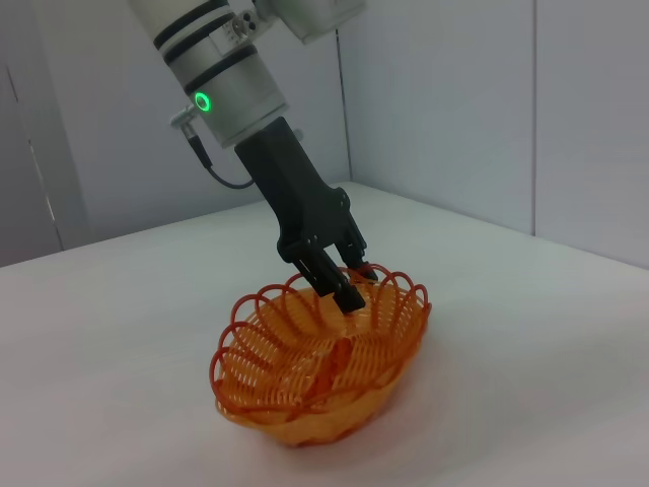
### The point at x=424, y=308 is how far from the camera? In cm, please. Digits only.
41.8

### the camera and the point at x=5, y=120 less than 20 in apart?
no

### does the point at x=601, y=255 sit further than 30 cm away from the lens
yes

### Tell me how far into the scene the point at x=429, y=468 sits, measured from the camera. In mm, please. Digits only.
344

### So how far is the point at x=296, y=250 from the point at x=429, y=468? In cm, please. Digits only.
16.6

